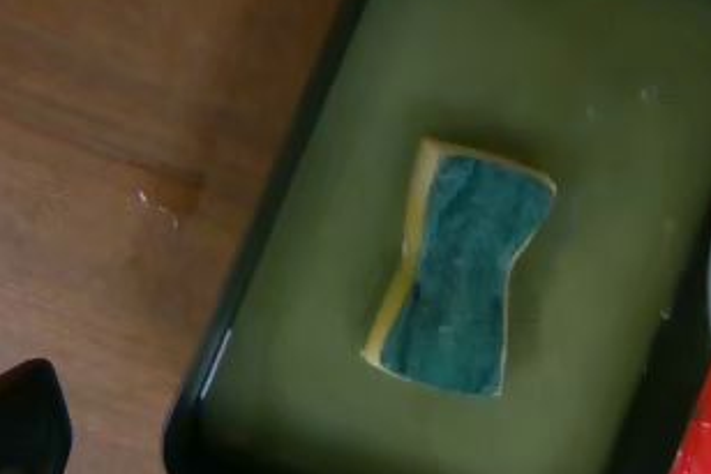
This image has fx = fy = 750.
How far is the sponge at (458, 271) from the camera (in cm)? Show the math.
Physical size ~ 9.0 cm
Endpoints: (428, 382), (491, 155)
Apparent size = sqrt((491 - 428)**2 + (382 - 155)**2) = 236 px
Depth = focal length * physical size / apparent size = 750 * 9.0 / 236 = 28.6 cm
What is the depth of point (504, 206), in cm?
29.1
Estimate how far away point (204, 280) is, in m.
0.305
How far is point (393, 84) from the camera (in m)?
0.311
